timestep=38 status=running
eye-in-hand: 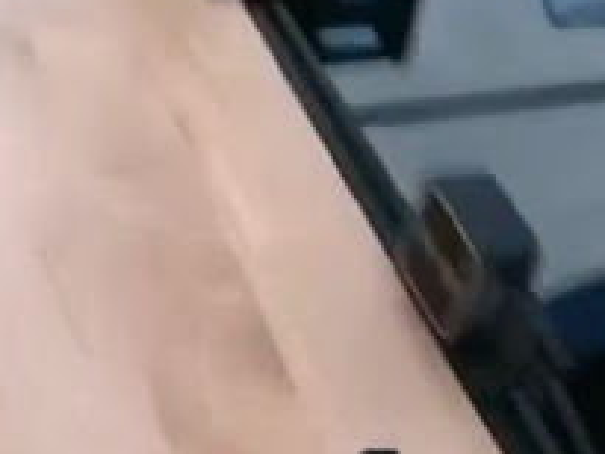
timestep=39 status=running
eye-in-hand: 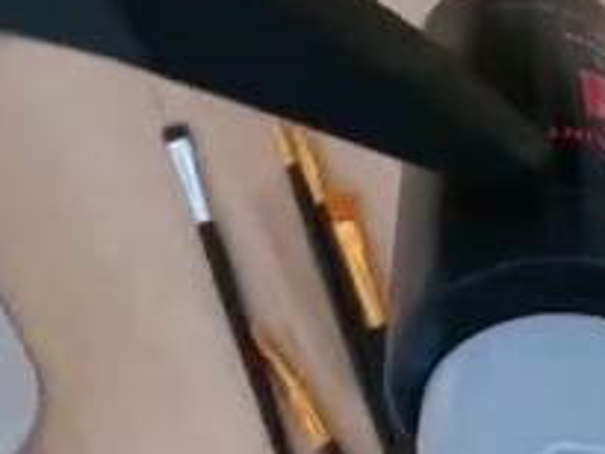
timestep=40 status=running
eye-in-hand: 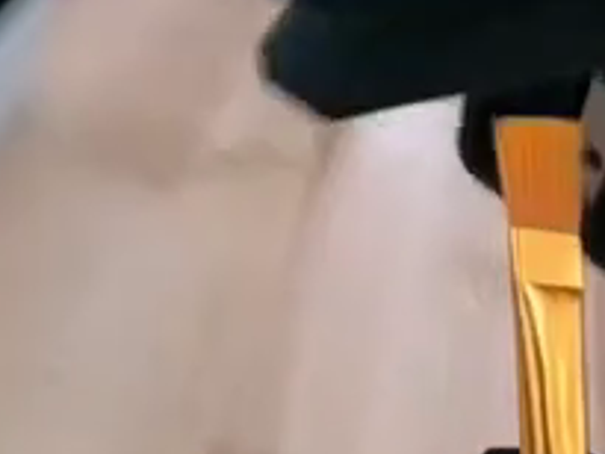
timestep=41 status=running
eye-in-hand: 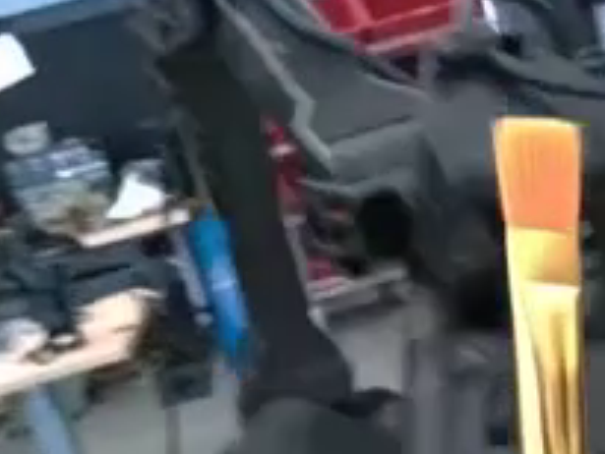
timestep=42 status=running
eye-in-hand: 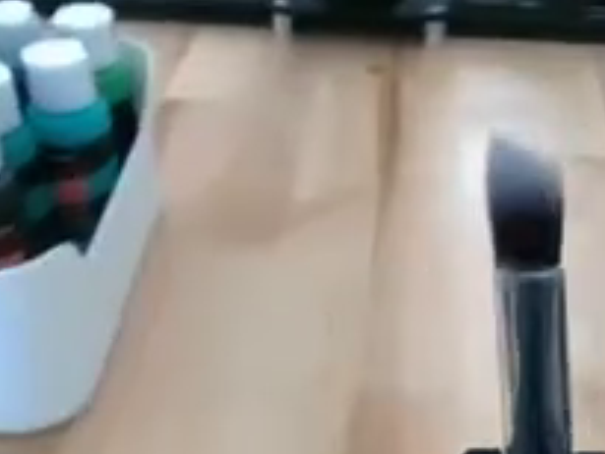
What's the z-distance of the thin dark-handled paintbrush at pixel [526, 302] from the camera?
roughly 93 mm
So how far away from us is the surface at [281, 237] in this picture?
roughly 497 mm
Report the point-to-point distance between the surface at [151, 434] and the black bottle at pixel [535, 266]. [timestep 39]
roughly 256 mm
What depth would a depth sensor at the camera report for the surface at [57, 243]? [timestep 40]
roughly 342 mm
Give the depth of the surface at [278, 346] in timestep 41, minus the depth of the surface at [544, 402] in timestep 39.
583 mm
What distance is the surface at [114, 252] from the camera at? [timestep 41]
roughly 2307 mm
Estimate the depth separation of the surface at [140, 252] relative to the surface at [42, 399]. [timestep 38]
roughly 53 mm
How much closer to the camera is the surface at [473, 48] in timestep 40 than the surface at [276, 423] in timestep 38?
207 mm
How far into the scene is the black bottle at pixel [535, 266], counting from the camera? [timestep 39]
roughly 88 mm
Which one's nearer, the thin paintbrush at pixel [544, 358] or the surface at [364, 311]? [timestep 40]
the thin paintbrush at pixel [544, 358]
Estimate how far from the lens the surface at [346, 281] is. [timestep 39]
roughly 300 mm
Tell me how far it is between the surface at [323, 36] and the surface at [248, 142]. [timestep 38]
roughly 365 mm
